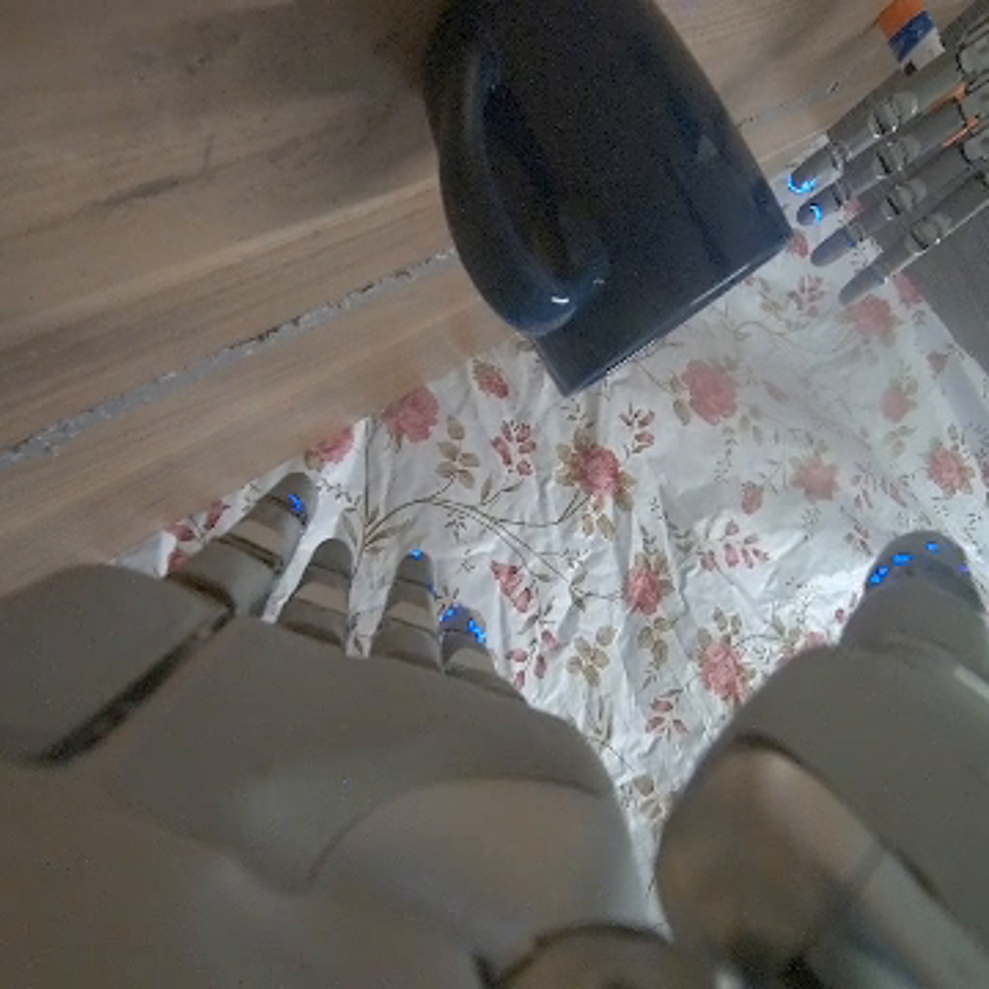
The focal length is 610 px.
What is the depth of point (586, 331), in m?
0.171
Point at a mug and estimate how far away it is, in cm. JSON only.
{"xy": [597, 152], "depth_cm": 16.1}
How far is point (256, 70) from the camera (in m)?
0.154
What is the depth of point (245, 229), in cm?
20.9
